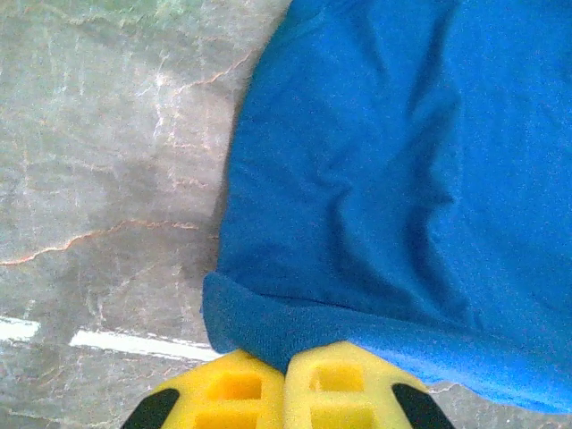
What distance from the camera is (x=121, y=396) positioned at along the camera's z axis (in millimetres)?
212

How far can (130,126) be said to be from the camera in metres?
0.200

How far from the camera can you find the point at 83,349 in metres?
0.201

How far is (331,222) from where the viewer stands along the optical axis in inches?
9.62

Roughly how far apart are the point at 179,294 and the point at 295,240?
0.082 metres

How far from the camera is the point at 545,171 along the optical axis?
33.7 cm

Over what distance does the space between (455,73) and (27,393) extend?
356 millimetres

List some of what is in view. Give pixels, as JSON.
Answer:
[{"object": "rolled blue hem", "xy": [268, 326]}]

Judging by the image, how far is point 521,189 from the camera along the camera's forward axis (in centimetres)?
32.4

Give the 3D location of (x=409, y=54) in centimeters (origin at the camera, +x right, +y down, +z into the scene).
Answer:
(9.6, -12.0, 26.0)

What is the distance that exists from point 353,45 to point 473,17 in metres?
0.123

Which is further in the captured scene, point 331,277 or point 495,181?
point 495,181

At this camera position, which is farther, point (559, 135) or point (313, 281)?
point (559, 135)

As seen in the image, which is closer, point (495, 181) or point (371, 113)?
point (371, 113)

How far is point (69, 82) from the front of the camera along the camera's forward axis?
18.6cm

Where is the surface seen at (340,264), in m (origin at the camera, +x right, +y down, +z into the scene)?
(0.040, 0.034, 0.243)

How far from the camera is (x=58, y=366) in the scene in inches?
7.76

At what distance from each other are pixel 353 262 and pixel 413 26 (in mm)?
181
